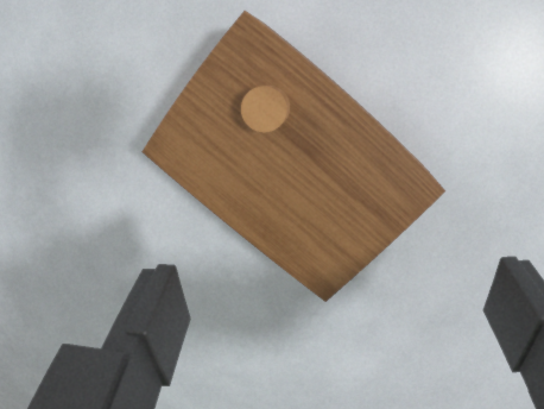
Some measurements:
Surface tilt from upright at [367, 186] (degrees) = 90
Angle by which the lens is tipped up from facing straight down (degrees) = 22
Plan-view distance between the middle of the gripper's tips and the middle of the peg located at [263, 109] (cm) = 6
